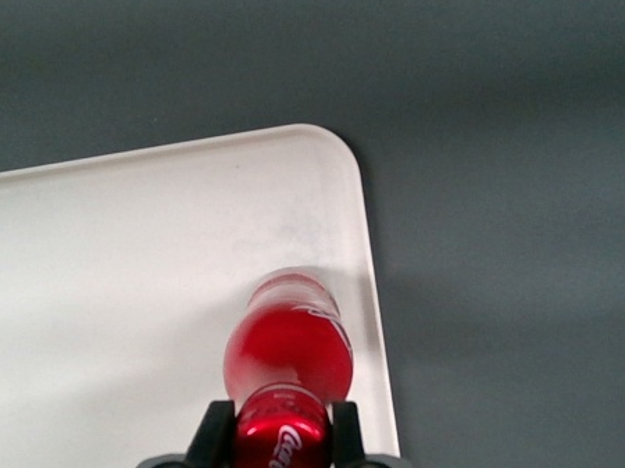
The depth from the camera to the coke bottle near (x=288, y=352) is 7 in.
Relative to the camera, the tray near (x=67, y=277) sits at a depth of 13 in.
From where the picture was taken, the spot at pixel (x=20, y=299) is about 13 in away.
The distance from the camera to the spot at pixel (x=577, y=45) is 12 in.
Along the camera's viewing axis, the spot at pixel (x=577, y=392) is 13 in out.
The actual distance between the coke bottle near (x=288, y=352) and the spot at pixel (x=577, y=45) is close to 10 in.
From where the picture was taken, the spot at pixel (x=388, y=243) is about 13 in away.
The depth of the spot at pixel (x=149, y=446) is 13 in.
